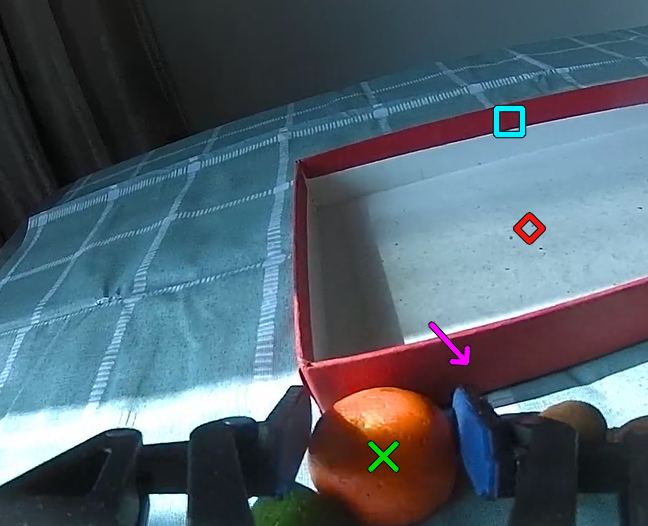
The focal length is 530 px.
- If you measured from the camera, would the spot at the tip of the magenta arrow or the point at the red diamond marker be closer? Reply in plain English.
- The closer one is the spot at the tip of the magenta arrow.
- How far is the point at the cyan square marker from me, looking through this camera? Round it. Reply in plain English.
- Around 0.32 m.
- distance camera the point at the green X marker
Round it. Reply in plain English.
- Roughly 0.14 m from the viewpoint.
